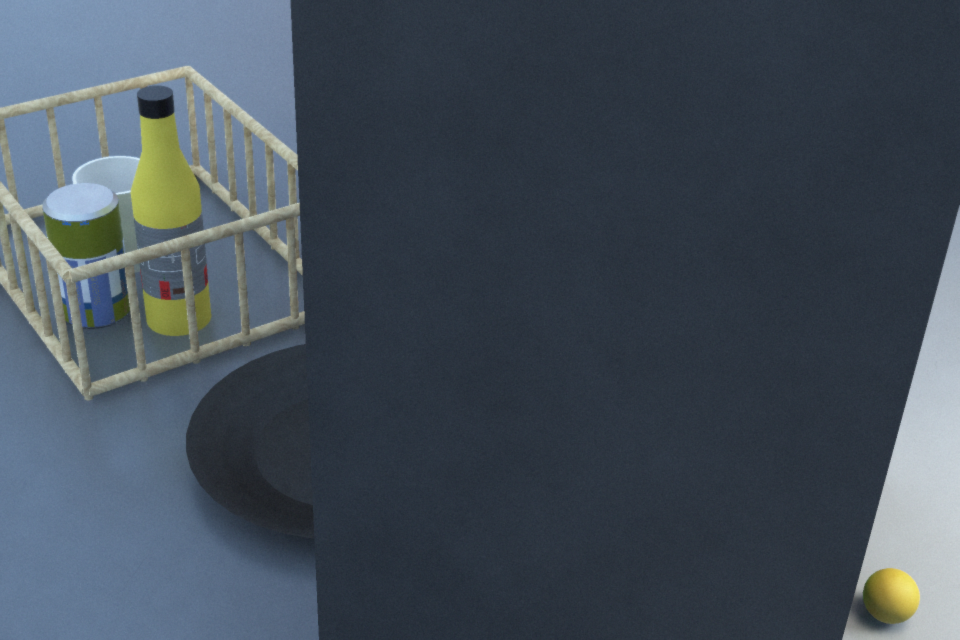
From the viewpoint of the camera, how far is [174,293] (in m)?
1.232

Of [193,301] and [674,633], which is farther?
[193,301]

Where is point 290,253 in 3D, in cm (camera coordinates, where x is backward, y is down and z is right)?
(-122.6, -6.0, -17.1)

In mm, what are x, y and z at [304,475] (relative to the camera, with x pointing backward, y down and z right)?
(-1098, 126, -142)

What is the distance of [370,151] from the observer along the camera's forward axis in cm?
59.4

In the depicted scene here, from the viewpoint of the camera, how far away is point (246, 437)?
3.710ft

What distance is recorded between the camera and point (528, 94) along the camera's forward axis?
1.806 ft

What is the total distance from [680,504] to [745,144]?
188 mm

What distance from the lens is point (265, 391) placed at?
117.5cm

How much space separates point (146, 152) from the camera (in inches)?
46.07

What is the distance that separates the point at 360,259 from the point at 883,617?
547 mm

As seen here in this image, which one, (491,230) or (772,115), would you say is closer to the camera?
(772,115)

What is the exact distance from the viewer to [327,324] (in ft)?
2.155

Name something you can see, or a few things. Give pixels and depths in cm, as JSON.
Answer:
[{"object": "can", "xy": [88, 240], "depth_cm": 120.6}]

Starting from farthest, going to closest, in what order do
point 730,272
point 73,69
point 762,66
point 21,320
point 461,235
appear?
point 73,69 → point 21,320 → point 461,235 → point 730,272 → point 762,66

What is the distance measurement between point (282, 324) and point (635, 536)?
666mm

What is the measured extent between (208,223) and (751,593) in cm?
91.4

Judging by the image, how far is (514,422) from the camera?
645 mm
